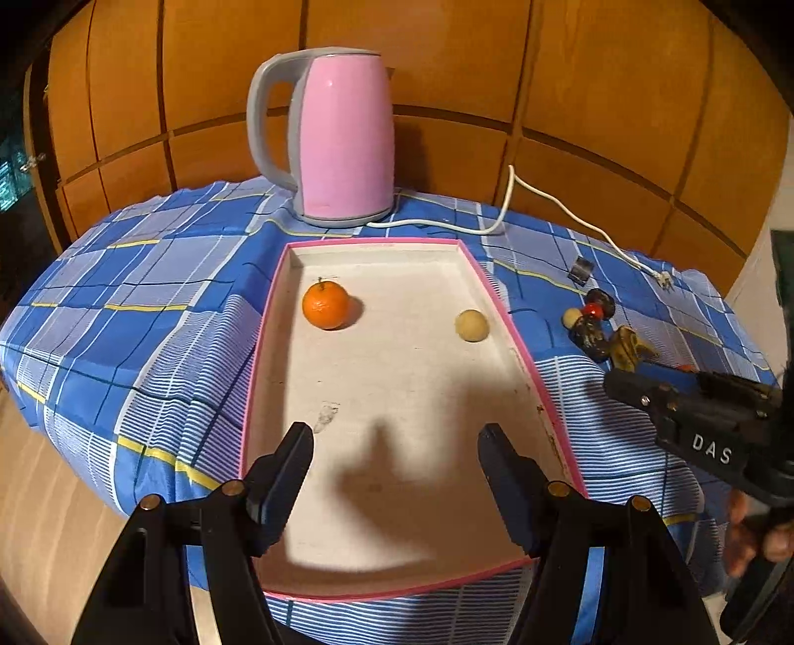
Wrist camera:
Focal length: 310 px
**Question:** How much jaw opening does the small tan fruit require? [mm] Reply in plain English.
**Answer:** I'd put it at 31 mm.

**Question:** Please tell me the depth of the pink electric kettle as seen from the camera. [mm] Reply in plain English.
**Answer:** 295 mm from the camera.

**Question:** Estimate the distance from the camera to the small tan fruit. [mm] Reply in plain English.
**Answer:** 249 mm or so.

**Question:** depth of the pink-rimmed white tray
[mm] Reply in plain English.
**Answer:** Depth: 110 mm.

